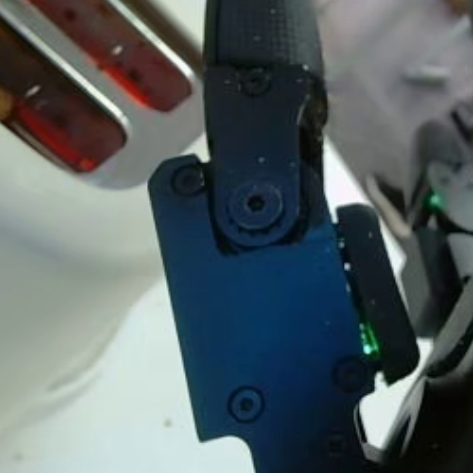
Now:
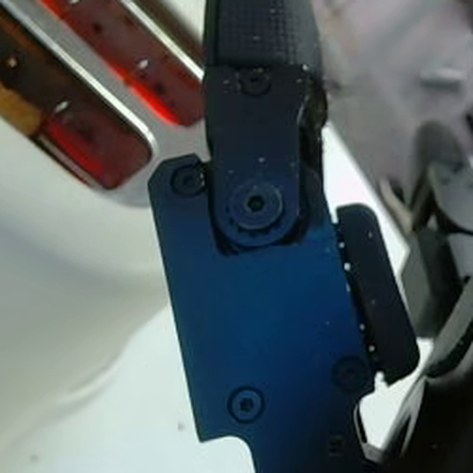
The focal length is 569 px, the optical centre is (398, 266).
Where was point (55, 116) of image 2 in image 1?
[27, 101]
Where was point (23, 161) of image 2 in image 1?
out of view
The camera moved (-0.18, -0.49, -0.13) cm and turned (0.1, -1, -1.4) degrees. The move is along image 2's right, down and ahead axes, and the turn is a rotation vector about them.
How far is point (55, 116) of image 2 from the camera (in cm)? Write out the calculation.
Same point in image 1: (27, 101)
Lens distortion: small
With the camera's turn undone = (27, 101) rotated by (-0.1, 1, 1.4) degrees = (45, 95)
Parallax in y = 95 − 116 = -21 px
Pixels from centre = 95 − 266 = -171 px
Depth = (focal length × move down − pixels from centre × move ahead) / parallax = (569 × (-0.49) − (-171) × (-0.13)) / (-21) = (-278.81 − 22.23) / (-21) = -301.04 / (-21) = 14.3 cm
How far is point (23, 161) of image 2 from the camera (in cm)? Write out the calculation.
Same point in image 1: out of view, so can't triangulate
Estimated depth ≈ 11.6 cm
